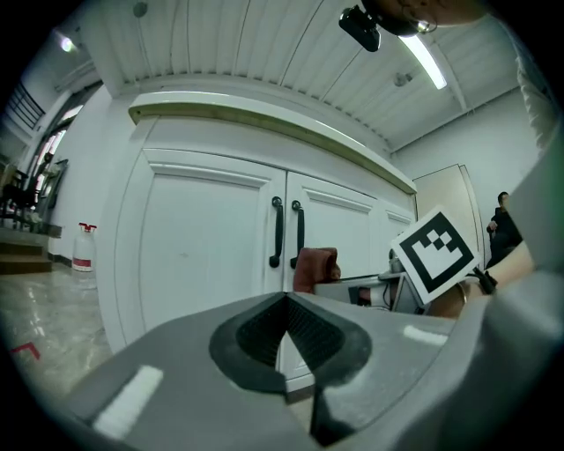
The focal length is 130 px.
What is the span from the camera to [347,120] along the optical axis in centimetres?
185.4

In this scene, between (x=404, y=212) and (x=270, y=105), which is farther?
(x=404, y=212)

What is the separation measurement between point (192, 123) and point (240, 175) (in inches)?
6.30

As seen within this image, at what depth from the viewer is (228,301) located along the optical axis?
188mm

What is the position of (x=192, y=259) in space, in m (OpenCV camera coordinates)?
(-0.139, 0.051, 0.179)

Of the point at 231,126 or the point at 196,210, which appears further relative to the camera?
the point at 231,126

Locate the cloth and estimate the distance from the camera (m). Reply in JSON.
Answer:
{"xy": [316, 268], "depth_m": 0.175}

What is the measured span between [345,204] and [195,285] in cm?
34.6

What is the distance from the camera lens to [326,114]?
171.7 centimetres

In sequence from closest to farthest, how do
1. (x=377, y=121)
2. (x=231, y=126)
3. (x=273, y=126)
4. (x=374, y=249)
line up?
1. (x=231, y=126)
2. (x=273, y=126)
3. (x=374, y=249)
4. (x=377, y=121)

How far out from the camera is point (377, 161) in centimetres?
33.7

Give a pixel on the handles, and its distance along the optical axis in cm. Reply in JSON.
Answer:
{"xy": [278, 231], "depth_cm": 20.8}

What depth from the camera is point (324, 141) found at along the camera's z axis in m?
0.282

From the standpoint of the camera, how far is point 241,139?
0.756 feet

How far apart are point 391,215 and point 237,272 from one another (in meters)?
0.477

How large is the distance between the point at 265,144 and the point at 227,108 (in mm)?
107

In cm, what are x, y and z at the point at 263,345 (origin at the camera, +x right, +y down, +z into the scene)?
(-1.3, 8.0, 7.0)

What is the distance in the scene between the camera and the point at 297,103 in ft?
5.297

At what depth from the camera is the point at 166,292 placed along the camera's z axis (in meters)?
0.154
